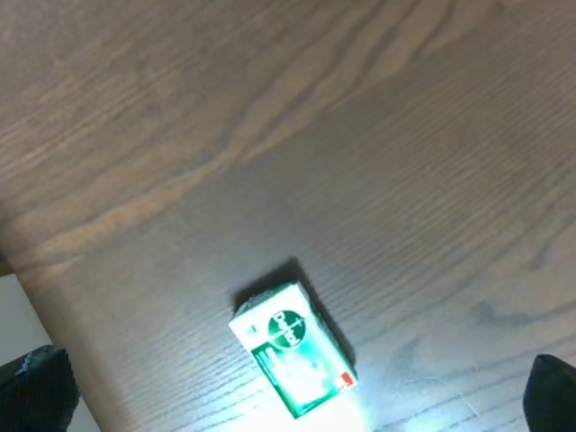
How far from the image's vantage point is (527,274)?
0.349 m

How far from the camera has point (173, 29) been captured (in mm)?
342

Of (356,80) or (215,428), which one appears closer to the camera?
(356,80)

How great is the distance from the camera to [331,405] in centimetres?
36.0

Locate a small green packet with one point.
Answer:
(293, 339)

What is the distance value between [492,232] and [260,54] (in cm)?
21.6

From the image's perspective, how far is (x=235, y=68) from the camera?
34.3cm

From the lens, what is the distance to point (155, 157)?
0.349 meters

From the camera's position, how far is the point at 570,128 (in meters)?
0.340

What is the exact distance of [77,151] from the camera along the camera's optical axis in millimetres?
350

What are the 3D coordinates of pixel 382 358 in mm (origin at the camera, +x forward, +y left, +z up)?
(356, -72, -109)

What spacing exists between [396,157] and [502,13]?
0.127m

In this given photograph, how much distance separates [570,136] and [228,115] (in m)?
0.252

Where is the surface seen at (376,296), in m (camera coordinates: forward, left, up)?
(0.353, -0.067, -0.060)

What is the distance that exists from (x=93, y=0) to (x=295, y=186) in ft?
0.654

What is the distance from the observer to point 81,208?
13.91 inches

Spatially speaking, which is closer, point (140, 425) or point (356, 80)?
point (356, 80)
